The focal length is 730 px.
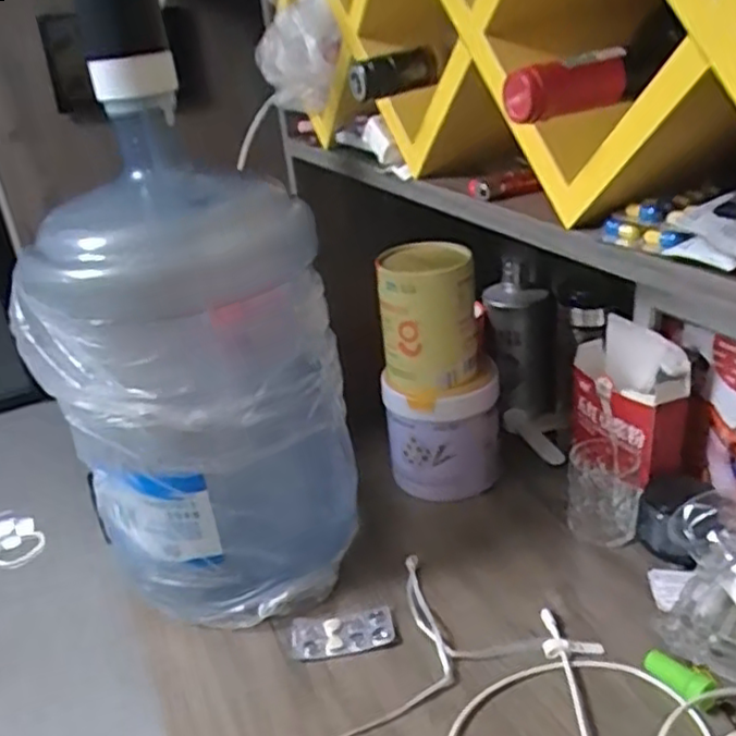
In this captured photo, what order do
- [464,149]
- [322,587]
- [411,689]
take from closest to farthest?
[464,149] → [411,689] → [322,587]

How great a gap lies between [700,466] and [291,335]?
439 mm

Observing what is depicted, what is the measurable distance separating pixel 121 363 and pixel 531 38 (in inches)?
14.85

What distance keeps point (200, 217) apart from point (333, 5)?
0.699 ft

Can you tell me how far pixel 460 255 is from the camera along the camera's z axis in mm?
723

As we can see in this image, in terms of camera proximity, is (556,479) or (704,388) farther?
(556,479)

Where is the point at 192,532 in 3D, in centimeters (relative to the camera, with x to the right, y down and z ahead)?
(-15.7, 14.7, 65.5)

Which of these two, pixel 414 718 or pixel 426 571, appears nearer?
pixel 414 718

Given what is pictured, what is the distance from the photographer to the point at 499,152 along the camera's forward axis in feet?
1.752

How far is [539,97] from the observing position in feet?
1.224

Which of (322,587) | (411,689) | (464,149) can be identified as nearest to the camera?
(464,149)

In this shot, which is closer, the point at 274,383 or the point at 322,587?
the point at 274,383

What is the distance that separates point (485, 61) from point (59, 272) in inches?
13.61

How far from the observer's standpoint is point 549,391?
92.0 centimetres

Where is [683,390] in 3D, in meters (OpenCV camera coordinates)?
(0.302, 0.021, 0.703)

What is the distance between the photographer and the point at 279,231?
610 mm

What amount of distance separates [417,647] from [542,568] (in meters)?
0.159

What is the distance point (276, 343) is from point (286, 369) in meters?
0.024

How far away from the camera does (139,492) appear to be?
2.082ft

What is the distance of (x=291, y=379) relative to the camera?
61.4cm

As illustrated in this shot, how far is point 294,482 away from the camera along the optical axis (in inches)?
26.03

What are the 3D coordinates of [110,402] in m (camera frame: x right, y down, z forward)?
(-0.205, 0.027, 0.584)

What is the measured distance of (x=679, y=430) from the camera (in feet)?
2.302
